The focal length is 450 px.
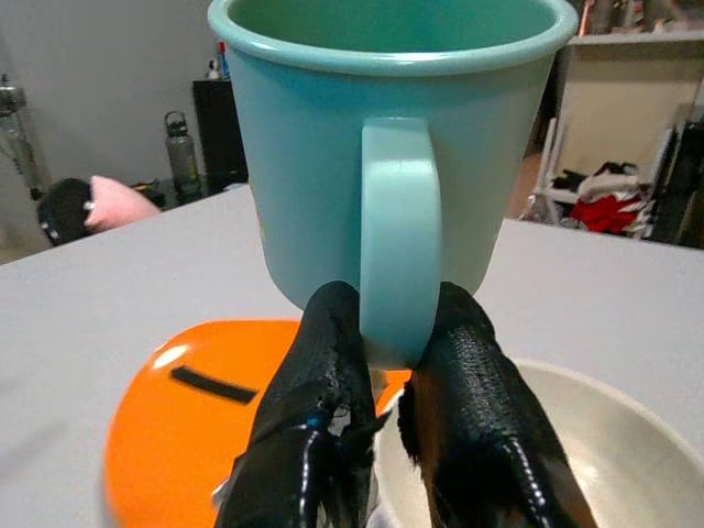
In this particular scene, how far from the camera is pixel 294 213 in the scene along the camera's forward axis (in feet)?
0.36

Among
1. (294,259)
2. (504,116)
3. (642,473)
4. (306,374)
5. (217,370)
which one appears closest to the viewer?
(306,374)

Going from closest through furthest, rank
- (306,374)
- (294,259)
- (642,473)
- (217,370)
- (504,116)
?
(306,374) < (504,116) < (294,259) < (642,473) < (217,370)

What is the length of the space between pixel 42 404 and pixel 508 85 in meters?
0.39

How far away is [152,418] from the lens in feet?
1.00

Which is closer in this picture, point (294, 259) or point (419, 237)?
point (419, 237)

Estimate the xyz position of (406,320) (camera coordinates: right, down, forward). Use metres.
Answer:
(0.008, 0.010, 0.069)

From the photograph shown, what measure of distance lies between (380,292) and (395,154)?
0.077ft

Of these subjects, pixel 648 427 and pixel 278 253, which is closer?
pixel 278 253

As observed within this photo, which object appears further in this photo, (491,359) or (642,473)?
(642,473)

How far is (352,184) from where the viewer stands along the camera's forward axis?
0.306ft

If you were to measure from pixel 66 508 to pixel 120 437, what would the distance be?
0.157 feet

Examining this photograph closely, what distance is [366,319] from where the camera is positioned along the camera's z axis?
72 mm

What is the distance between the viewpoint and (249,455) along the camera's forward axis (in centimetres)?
6.1

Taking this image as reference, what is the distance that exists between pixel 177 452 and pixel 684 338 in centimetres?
43.1

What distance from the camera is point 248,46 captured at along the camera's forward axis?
0.08m

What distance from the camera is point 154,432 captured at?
0.30 metres

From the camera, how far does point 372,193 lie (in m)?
0.07

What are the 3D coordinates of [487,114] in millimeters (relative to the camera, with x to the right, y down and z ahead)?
(26, -28, 87)

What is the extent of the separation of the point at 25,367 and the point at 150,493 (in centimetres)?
19.8

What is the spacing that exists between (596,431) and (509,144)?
213 millimetres

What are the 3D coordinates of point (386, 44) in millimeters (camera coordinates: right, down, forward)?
(10, -71, 147)

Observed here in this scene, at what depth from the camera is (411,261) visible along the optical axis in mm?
67
